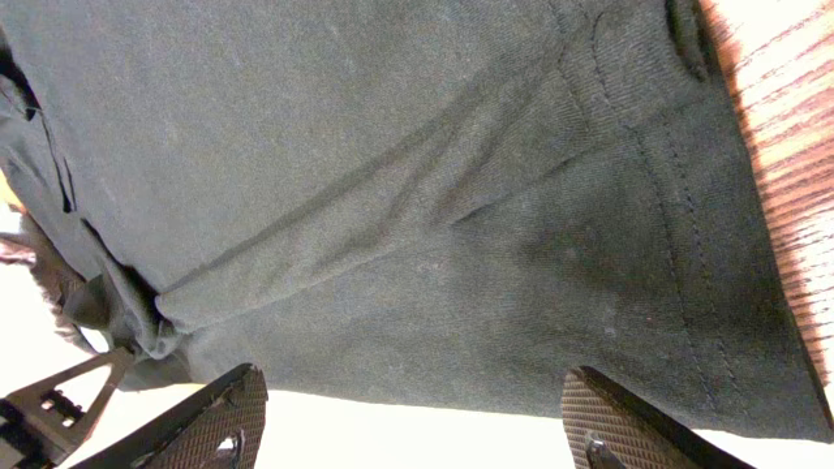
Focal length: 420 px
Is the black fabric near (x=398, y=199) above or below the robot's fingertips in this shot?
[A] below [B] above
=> [B]
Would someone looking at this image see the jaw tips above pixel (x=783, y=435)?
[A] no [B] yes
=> [B]
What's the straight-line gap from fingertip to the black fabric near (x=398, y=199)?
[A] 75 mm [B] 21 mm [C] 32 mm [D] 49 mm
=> [A]
